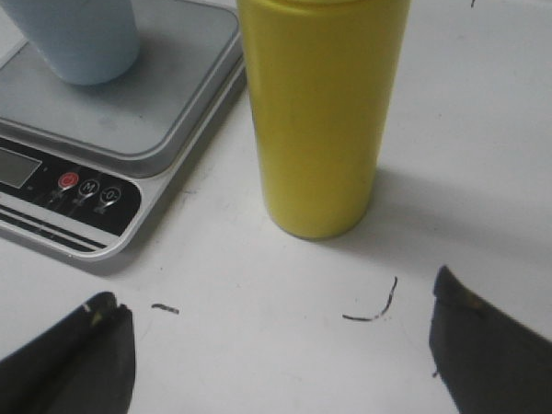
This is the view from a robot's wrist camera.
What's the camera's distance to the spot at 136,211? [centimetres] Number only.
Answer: 25.6
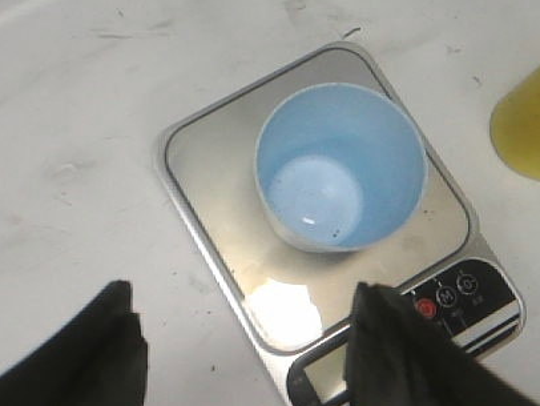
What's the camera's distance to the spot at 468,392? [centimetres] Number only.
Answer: 8.2
